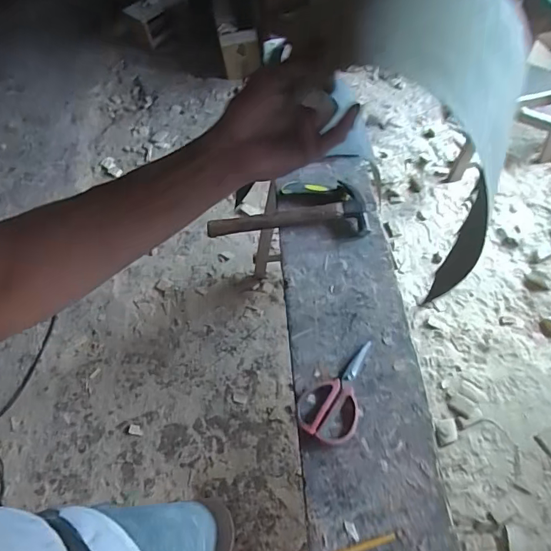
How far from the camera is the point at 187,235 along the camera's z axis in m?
1.908

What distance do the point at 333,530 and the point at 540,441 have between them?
36.88 inches

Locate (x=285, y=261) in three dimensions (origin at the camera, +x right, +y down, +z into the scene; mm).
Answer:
(21, -28, 948)

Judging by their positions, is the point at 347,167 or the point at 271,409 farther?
the point at 271,409

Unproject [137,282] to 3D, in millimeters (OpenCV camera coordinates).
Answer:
(-529, 27, 1763)

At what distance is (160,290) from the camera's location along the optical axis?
5.720 feet

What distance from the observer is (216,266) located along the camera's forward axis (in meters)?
1.810

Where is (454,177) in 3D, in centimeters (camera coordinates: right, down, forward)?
(75.7, -41.6, 191.4)

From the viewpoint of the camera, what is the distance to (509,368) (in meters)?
1.429

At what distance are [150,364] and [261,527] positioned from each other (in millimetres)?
620

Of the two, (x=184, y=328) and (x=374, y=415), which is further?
(x=184, y=328)

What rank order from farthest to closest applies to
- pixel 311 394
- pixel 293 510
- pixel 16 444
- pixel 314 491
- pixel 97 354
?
pixel 97 354, pixel 16 444, pixel 293 510, pixel 311 394, pixel 314 491

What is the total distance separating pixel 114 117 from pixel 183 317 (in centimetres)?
133.2

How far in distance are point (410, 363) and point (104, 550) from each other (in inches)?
20.89

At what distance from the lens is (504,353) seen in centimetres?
147.1

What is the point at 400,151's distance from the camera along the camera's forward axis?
2.093 m

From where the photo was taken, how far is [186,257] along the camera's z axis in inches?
71.51

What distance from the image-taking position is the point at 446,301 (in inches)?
62.43

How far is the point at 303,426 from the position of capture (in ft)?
2.360

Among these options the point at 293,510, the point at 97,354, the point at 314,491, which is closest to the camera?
the point at 314,491

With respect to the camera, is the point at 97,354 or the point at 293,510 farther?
the point at 97,354

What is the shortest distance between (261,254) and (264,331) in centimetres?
27.9

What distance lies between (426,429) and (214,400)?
0.876 meters
